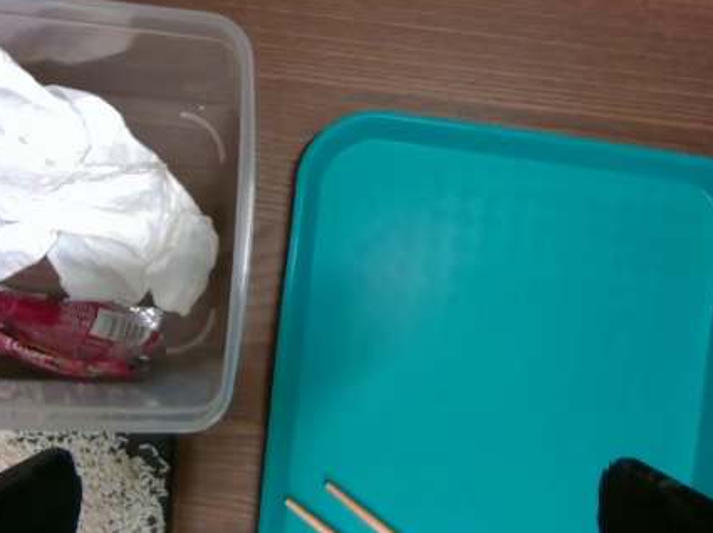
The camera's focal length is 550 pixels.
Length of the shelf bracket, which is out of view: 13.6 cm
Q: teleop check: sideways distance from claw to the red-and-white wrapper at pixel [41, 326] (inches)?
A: Roughly 6.7 inches to the left.
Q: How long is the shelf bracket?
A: The shelf bracket is 13.6 cm long.
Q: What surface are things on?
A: They are on a brown surface with a wood grain.
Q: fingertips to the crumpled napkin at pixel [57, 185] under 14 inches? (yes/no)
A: Yes.
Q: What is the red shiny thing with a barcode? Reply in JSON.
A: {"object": "wrapper"}
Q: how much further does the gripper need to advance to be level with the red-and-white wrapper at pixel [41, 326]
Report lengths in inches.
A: 7.6 inches more.
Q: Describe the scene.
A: A teal tray lies on a brown wood-grain surface, with the ends of two thin wooden sticks near its bottom edge. To its left is a clear plastic container holding a crumpled white tissue and a red wrapper, and below that is a dark container of pale, rice-like grains. Two black gripper fingertips show at the bottom corners.
